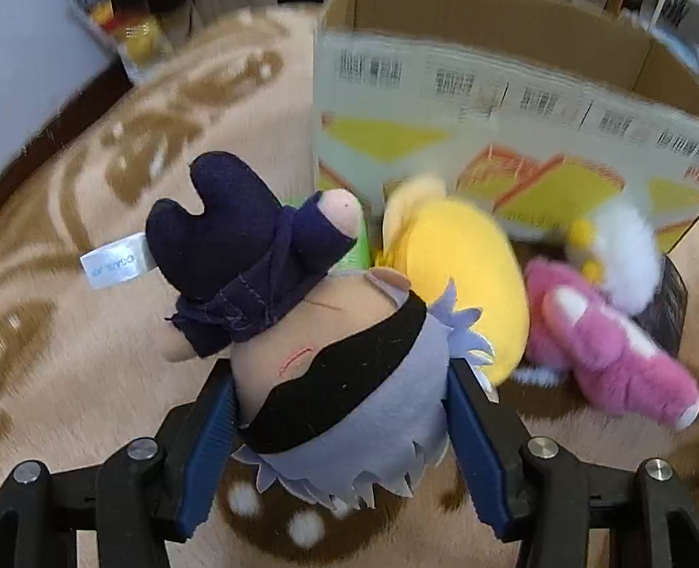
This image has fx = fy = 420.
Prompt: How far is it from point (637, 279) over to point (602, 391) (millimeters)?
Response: 61

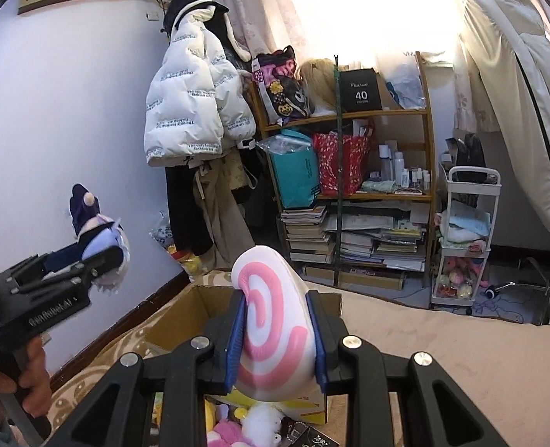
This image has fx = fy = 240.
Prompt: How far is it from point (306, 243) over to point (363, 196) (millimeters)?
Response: 356

